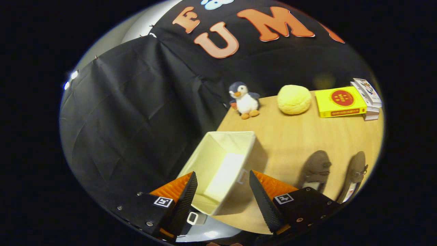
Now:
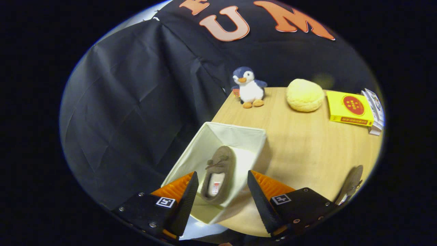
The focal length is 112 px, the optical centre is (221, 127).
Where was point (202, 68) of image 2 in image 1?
[203, 85]
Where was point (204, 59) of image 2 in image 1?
[204, 77]
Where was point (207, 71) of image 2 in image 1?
[207, 88]
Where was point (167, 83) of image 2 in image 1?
[172, 102]
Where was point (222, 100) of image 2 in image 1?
[223, 115]
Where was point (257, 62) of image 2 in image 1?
[250, 75]
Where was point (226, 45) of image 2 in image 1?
[221, 61]
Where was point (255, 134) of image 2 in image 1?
[248, 136]
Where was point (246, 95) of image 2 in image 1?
[242, 107]
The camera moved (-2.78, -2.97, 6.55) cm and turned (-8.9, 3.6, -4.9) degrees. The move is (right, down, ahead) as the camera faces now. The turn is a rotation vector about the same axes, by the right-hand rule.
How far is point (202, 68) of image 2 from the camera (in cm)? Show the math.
Match in image 1: (203, 85)
Lens distortion: too large to triangulate
Estimated depth ≈ 79.9 cm
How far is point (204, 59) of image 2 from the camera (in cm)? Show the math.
Match in image 1: (204, 77)
Lens distortion: too large to triangulate
Estimated depth ≈ 75.4 cm
